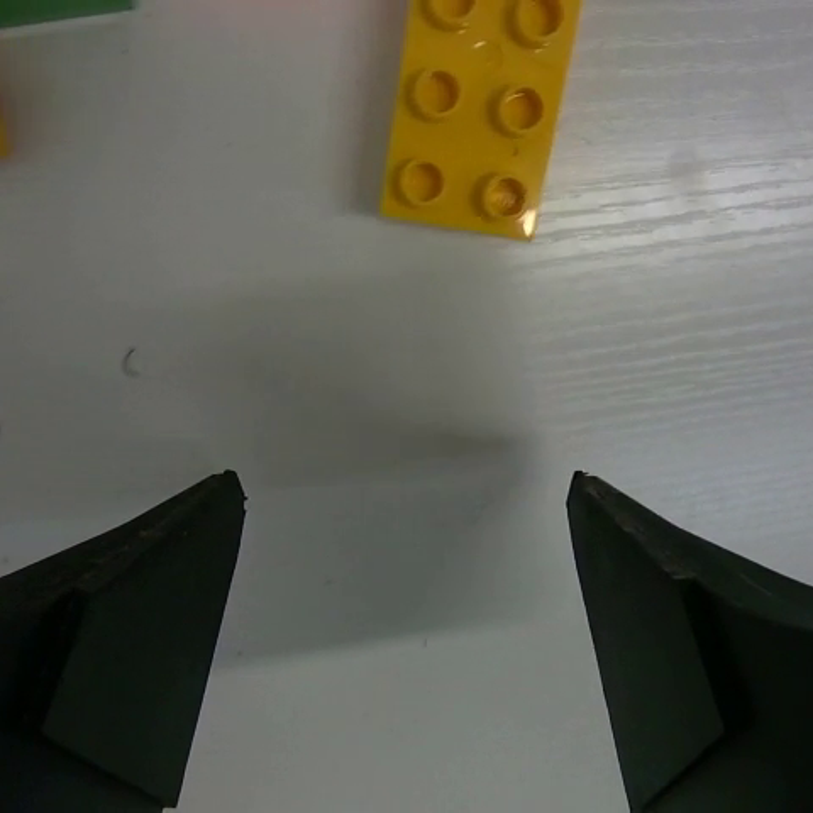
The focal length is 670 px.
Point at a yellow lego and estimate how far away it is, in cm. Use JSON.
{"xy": [485, 66], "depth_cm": 12.2}
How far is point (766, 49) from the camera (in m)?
0.143
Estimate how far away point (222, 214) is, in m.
0.145
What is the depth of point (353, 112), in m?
0.141
